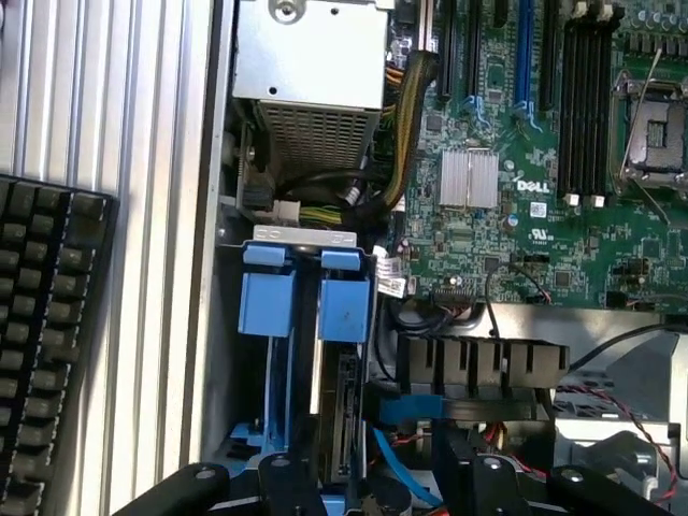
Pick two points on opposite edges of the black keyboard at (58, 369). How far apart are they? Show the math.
Physical span ≈ 21.1 cm
Opposite edges: (58, 186), (58, 474)
Apparent span = 474 − 186 = 288 px
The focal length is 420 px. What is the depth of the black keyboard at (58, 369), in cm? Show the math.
Distance = focal length × physical span ÷ apparent span = 420 × 21.1 ÷ 288 = 30.8 cm
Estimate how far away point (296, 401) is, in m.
0.22
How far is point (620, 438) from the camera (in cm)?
20.2
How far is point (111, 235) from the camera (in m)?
0.32
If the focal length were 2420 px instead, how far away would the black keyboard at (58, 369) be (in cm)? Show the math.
Distance = focal length × physical span ÷ apparent span = 2420 × 21.1 ÷ 288 = 177.3 cm
